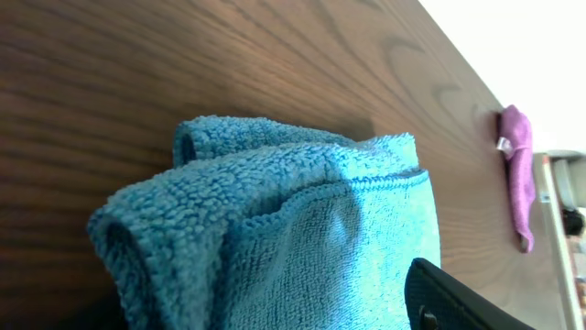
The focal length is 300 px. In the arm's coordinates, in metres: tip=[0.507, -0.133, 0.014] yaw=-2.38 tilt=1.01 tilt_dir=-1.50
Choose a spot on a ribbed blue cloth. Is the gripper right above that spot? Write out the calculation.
Ribbed blue cloth: at (267, 238)
Where the gripper would land: (292, 270)
Offset right in the image ~ -0.021 m
Offset up in the image ~ 0.010 m
Image right, in the arm's axes = (cos(yaw), sin(yaw)) = (cos(-2.38), sin(-2.38)) = (-0.724, -0.690)
Image up, in the arm's axes = (-sin(yaw), cos(yaw)) = (0.690, -0.724)
Move = offset right * image right + offset up * image up = -0.021 * (-0.724, -0.690) + 0.010 * (0.690, -0.724) = (0.022, 0.007) m
Target = tip + move = (0.507, -0.133) + (0.022, 0.007) = (0.529, -0.126) m
Distance to move = sqrt(0.022**2 + 0.007**2) = 0.023 m
Lined up (within 0.02 m)? 0.023 >= 0.02, so no
